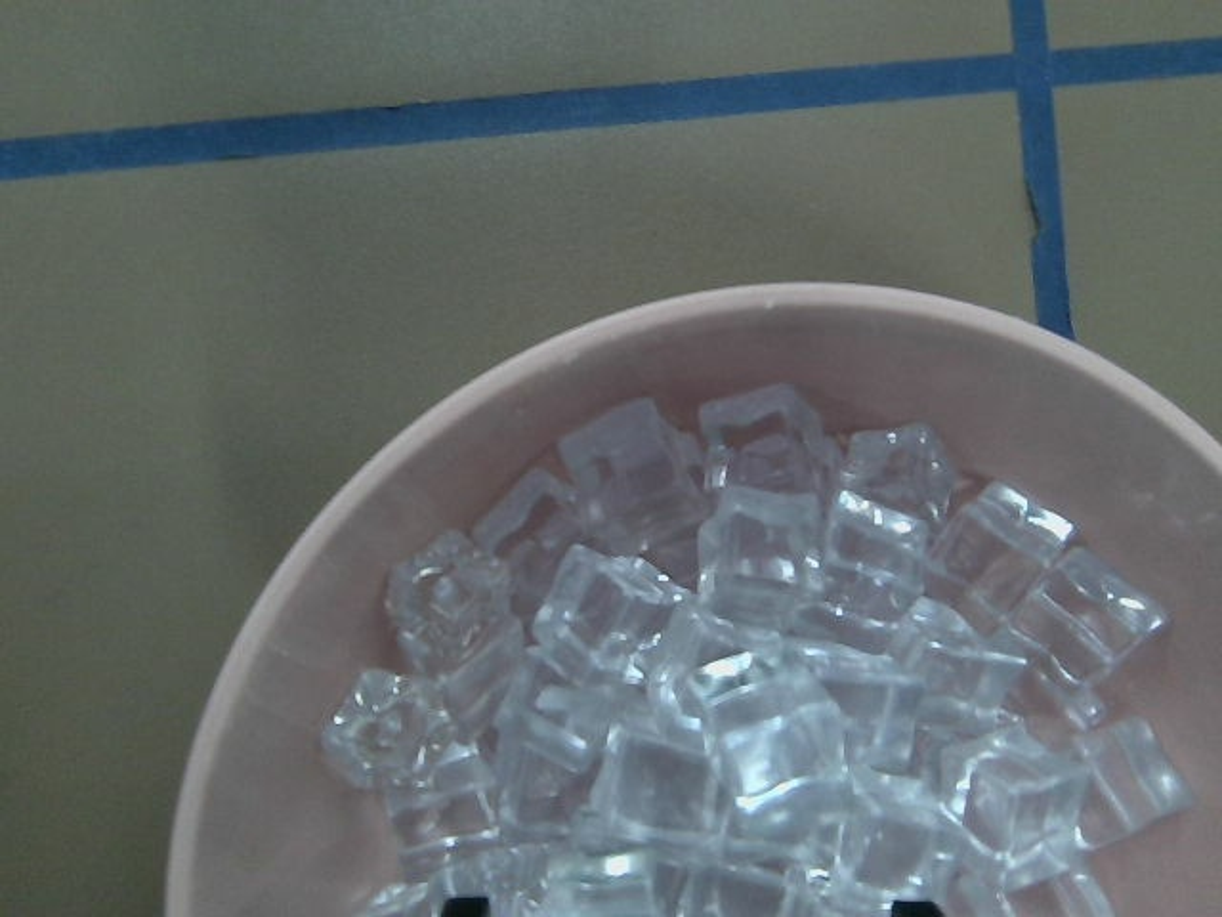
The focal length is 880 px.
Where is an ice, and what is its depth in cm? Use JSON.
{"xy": [760, 549], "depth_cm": 18.0}
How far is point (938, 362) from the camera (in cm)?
15.8
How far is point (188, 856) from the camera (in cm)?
13.2
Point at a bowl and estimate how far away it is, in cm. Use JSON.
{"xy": [273, 839], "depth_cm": 15.7}
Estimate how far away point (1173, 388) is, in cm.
24.4
